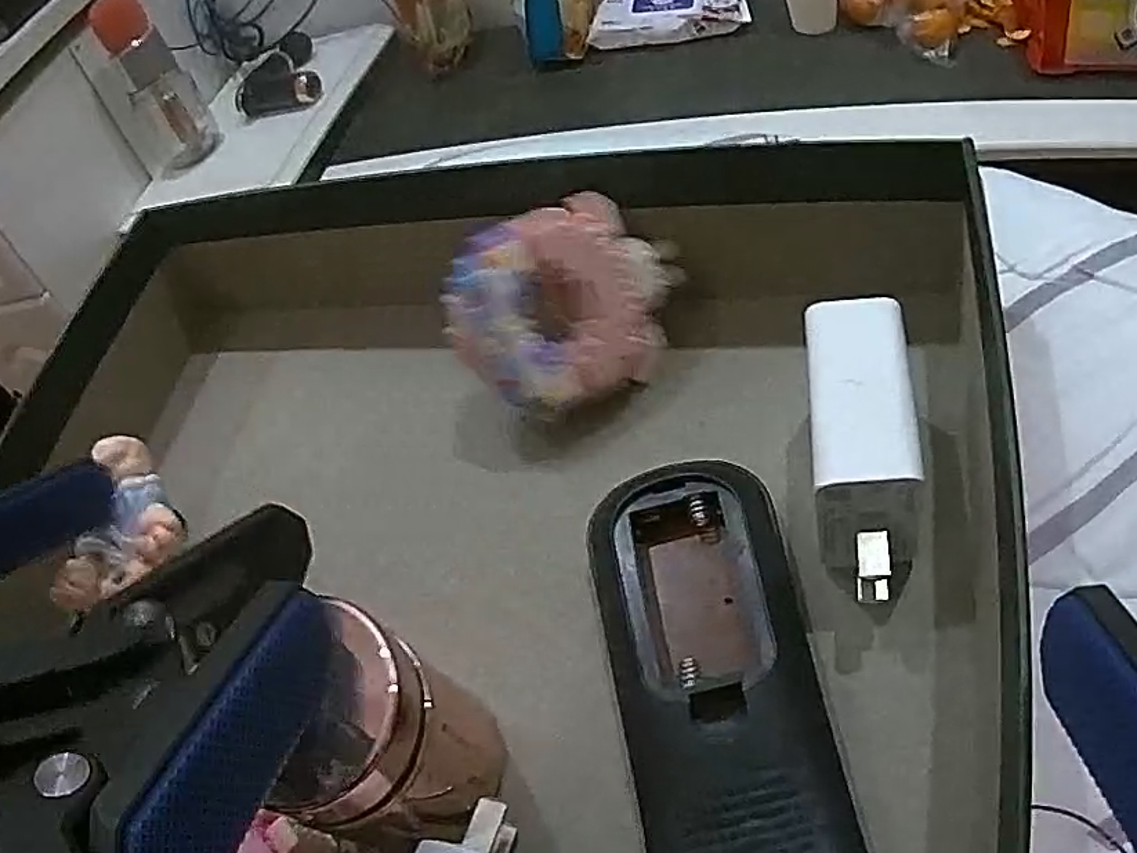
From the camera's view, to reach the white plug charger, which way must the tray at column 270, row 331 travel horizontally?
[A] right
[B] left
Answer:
A
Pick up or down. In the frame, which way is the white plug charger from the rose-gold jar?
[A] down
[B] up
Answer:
B
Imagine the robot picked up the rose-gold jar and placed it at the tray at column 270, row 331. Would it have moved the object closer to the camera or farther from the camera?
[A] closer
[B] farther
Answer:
B
